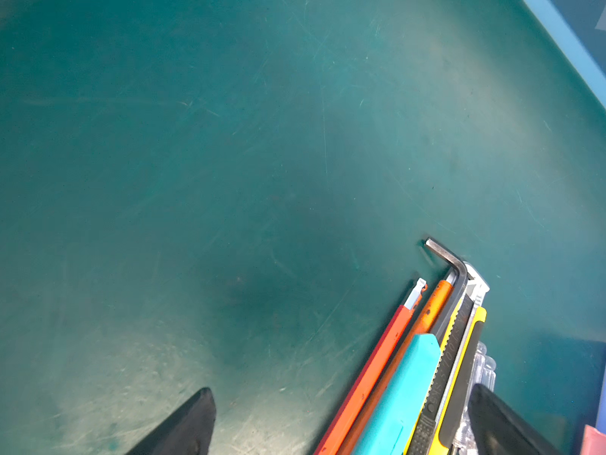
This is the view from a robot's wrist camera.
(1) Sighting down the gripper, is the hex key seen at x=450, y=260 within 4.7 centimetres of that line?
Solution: No
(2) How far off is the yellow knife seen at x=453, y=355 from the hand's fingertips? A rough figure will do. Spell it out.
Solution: Twelve centimetres
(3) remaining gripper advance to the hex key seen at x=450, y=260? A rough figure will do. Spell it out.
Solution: Twelve centimetres
